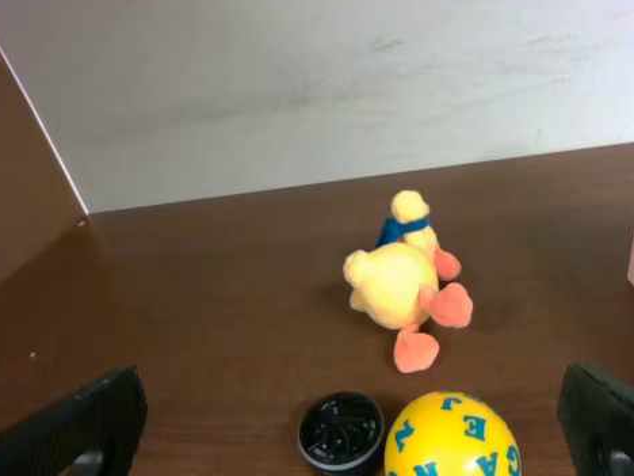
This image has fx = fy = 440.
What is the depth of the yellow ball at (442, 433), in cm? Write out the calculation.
Real size ≈ 6.0 cm
Endpoints: (389, 433), (511, 433)
Apparent size = 511 − 389 = 122 px
Depth = focal length × real size / apparent size = 440 × 6.0 / 122 = 21.6 cm
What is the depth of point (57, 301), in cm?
49.7
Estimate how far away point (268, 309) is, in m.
0.410
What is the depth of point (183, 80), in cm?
60.0
